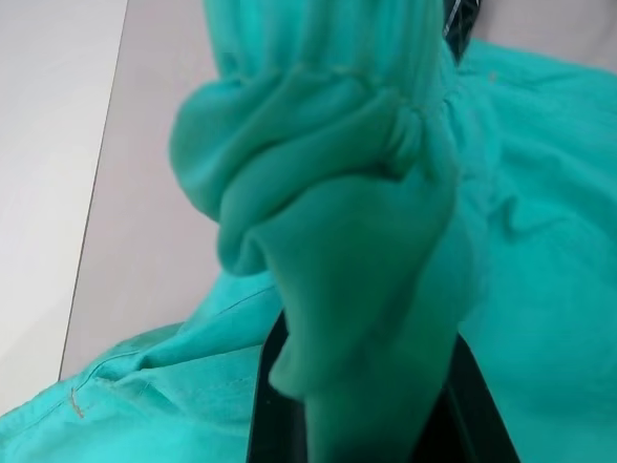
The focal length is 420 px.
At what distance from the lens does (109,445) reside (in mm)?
158

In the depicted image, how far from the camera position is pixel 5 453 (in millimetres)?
181

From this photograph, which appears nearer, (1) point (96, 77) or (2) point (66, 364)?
(2) point (66, 364)

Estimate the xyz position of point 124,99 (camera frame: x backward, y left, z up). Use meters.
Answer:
(-0.337, 0.151, 0.109)

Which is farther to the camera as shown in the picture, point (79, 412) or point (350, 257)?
point (79, 412)

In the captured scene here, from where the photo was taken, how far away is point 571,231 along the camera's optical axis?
16.2 cm

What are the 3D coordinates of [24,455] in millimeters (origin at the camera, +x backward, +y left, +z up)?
(-176, 125, -99)

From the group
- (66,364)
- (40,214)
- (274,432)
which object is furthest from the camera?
(40,214)

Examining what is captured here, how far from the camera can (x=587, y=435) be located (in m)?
0.131

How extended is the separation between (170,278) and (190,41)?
22.1cm

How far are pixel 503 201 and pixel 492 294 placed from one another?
4.0 centimetres

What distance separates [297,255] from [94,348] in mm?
213

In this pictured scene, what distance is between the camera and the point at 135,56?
1.190ft

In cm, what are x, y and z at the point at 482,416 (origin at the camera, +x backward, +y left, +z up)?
(-6.3, -2.7, -2.9)

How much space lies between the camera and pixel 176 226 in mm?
255

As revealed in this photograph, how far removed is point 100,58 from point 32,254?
0.660 ft

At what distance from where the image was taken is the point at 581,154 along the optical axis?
17.5 centimetres

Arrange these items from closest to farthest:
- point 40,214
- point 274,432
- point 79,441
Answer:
1. point 274,432
2. point 79,441
3. point 40,214

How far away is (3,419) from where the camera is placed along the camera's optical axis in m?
0.189

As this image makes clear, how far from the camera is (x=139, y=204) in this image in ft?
0.896

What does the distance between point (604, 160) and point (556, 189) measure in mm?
24

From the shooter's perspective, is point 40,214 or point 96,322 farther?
point 40,214

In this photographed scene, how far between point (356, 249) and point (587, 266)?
13.2cm
